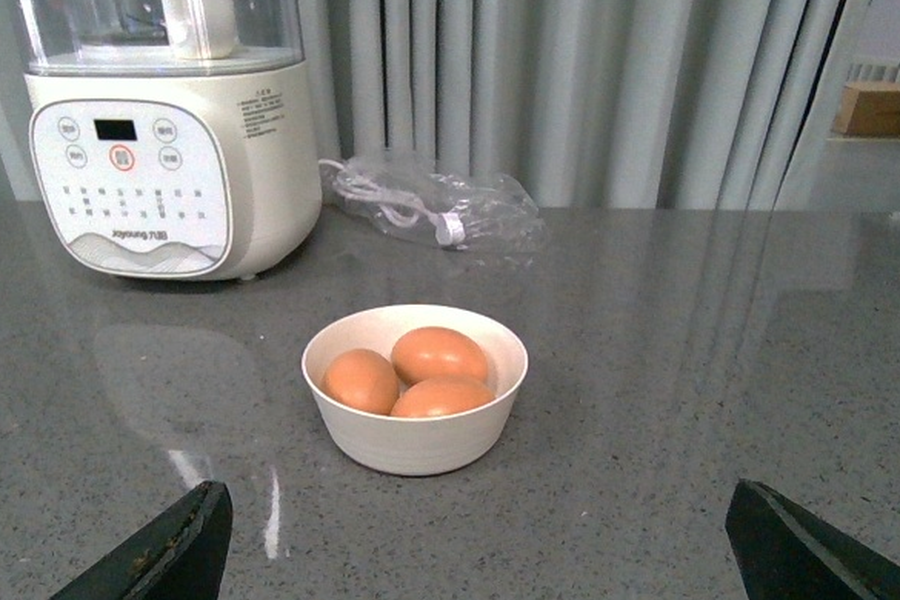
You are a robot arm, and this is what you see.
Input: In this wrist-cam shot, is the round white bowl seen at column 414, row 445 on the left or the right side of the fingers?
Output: Left, as far as I can tell.
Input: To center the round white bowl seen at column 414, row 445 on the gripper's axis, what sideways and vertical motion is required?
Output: Go 0.011 metres to the left and 0.108 metres down.
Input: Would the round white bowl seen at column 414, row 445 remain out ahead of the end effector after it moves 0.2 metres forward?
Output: no
